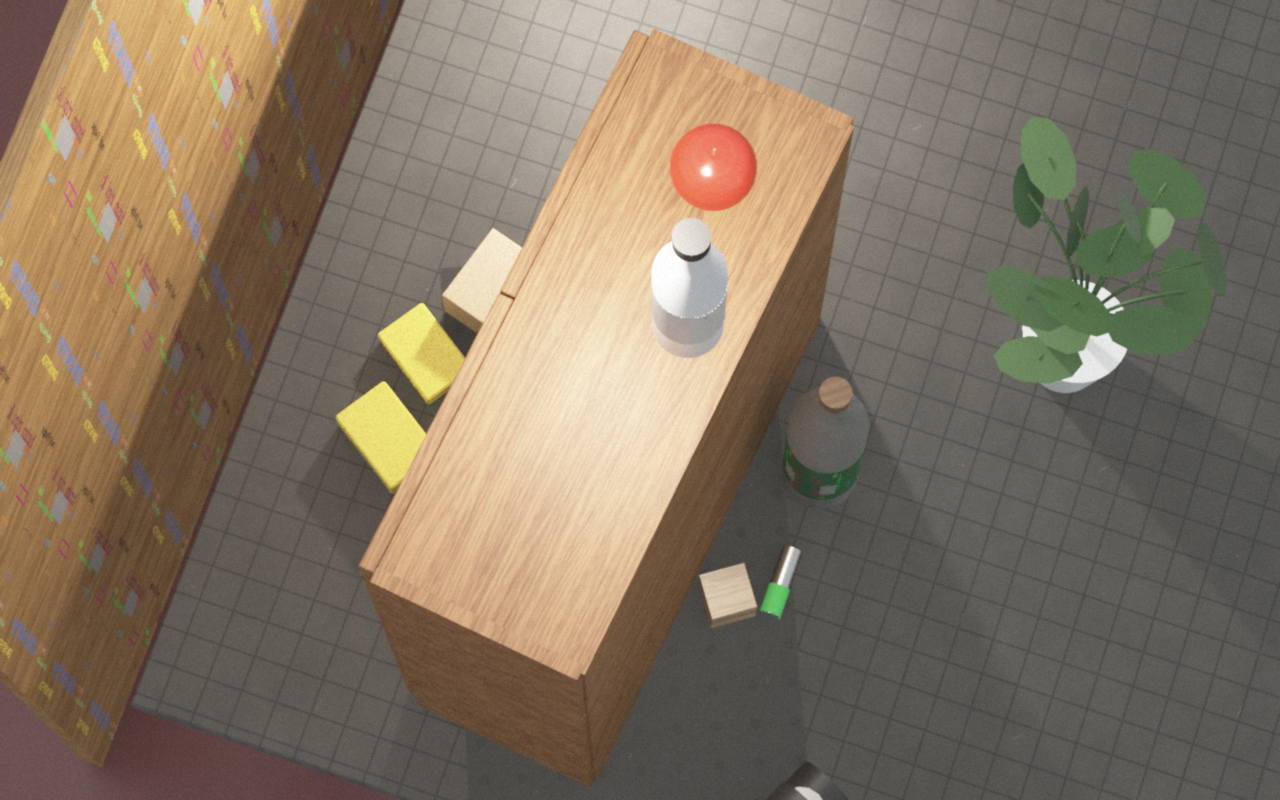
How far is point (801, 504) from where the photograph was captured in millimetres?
3266

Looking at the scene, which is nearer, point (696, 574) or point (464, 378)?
point (464, 378)

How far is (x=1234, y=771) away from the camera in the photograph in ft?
10.49

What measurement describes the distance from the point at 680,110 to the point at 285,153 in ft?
3.46

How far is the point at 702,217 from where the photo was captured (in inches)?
107.94

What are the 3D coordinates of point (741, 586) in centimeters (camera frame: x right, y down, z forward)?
(9.9, 18.2, 320.0)

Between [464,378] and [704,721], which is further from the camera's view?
[704,721]

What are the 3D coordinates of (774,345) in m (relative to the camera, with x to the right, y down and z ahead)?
(0.121, -0.049, 2.956)

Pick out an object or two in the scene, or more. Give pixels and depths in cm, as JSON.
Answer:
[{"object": "bottle", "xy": [824, 445], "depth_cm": 306.6}, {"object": "sponge", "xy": [423, 353], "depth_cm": 328.4}]

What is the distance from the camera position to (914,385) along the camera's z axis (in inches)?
129.94

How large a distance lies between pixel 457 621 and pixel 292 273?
1393 millimetres

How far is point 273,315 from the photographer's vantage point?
3.95 metres

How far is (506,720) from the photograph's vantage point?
3.04 meters

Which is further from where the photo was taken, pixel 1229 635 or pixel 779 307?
pixel 1229 635

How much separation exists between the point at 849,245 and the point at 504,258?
13.96 inches

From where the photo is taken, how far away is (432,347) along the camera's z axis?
328.6 cm

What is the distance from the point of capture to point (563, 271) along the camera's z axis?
8.955ft

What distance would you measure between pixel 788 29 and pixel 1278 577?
0.75 m
